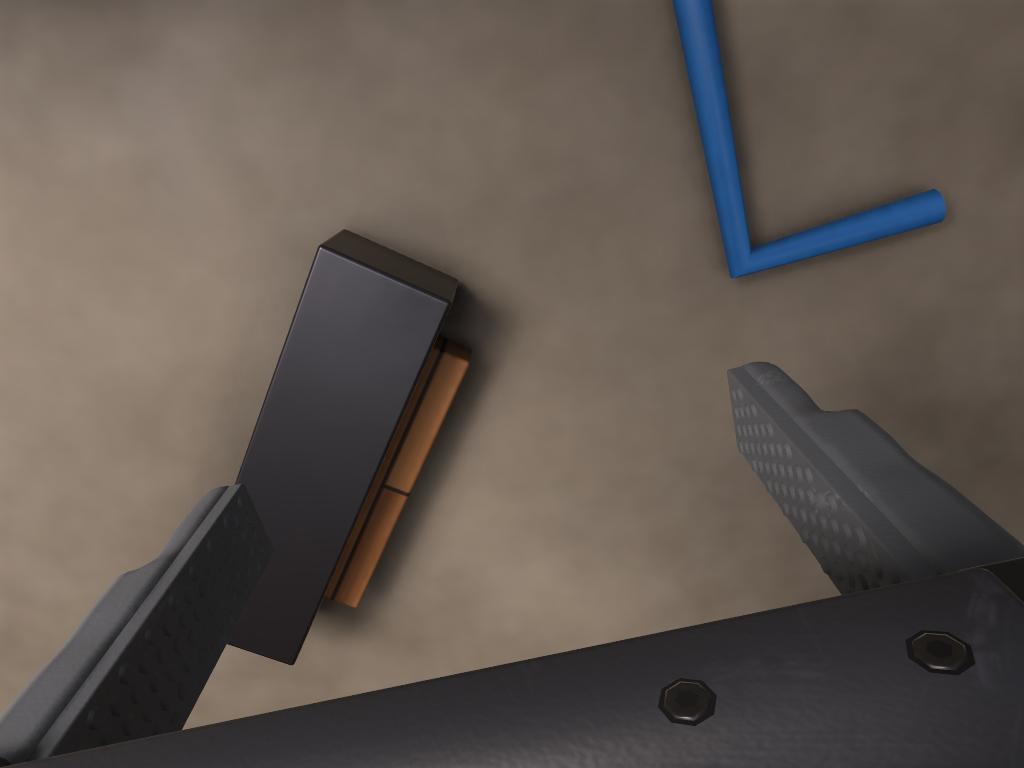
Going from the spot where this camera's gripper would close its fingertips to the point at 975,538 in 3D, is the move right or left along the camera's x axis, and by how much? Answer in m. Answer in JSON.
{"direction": "right", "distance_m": 0.062}

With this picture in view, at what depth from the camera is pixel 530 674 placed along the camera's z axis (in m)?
0.06

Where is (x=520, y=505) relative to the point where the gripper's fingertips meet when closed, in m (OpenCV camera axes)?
(0.010, 0.049, 0.221)

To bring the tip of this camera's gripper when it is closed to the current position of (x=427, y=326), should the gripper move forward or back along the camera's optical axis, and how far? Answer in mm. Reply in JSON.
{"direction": "forward", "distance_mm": 136}

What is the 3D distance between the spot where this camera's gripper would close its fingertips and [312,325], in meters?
0.16

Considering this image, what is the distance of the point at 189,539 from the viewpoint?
0.445ft

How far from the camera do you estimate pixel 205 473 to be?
368mm

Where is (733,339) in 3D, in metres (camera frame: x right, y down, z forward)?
(0.112, -0.022, 0.341)

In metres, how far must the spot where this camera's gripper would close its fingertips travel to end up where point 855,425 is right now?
0.08

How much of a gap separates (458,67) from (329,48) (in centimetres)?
5.6

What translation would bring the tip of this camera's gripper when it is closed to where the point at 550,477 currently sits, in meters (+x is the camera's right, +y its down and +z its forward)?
(0.026, 0.033, 0.215)

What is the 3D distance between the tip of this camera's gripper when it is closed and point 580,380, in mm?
199

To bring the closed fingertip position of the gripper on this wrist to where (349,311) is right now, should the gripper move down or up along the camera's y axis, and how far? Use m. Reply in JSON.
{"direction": "up", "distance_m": 0.049}

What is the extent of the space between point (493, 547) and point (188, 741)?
12.83 inches

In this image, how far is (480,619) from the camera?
1.330ft

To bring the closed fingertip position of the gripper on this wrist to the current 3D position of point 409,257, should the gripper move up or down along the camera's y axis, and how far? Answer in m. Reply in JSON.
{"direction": "up", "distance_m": 0.079}

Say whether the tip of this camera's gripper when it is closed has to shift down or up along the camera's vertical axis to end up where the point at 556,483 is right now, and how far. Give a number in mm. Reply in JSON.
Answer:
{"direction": "down", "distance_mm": 36}

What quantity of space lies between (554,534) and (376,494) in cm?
10.4

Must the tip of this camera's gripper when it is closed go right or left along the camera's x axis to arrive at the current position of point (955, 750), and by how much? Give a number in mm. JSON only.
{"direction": "right", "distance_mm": 36}

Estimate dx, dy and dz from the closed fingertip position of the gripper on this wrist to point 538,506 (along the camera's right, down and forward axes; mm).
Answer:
(20, 50, 222)
